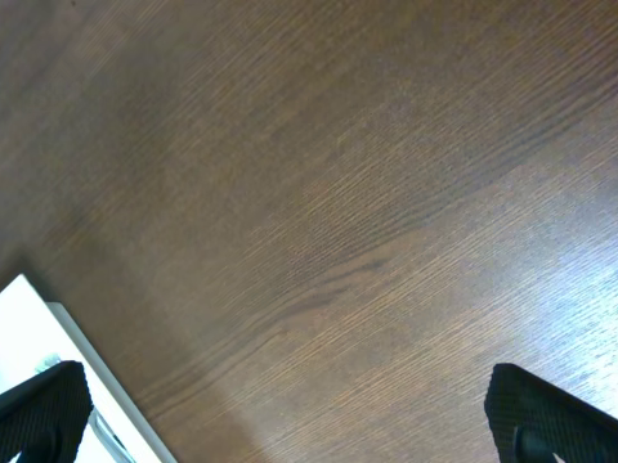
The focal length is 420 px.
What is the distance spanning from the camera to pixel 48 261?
14.54 inches

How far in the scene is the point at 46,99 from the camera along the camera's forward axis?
0.355 meters

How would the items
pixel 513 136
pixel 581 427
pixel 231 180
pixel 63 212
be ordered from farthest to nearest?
pixel 63 212 → pixel 231 180 → pixel 513 136 → pixel 581 427

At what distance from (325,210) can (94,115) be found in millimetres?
217

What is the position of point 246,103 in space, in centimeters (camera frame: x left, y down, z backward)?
(5.0, -10.2, -33.1)

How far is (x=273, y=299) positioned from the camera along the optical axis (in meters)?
0.342

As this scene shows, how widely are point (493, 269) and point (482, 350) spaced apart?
0.205 ft

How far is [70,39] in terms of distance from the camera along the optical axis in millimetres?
347

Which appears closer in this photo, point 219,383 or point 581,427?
point 581,427

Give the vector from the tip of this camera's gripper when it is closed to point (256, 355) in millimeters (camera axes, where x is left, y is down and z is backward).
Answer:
(38, 70, -254)

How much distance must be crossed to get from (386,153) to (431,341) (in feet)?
0.485

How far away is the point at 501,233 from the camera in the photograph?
0.313 meters

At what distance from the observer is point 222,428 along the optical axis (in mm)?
359

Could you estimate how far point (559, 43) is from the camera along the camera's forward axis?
0.296m

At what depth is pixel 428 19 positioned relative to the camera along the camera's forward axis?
30.6 centimetres

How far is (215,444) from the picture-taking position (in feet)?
1.186

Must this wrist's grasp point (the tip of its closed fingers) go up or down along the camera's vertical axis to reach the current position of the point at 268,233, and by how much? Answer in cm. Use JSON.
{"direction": "up", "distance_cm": 3.3}

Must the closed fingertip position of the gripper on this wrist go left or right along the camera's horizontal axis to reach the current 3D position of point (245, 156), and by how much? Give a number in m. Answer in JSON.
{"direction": "left", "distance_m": 0.046}

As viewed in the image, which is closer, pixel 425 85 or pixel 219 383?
pixel 425 85

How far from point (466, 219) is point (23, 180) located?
383mm

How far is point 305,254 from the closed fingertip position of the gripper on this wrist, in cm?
24.1

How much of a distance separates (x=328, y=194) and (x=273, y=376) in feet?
0.517

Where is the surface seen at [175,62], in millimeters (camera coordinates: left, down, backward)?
(110, -139, -336)

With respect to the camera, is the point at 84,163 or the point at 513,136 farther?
the point at 84,163

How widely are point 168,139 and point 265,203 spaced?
100 millimetres

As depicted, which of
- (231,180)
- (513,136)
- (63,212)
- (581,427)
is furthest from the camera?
(63,212)

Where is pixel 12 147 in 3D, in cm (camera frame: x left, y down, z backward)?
(27.3, -7.8, -36.4)
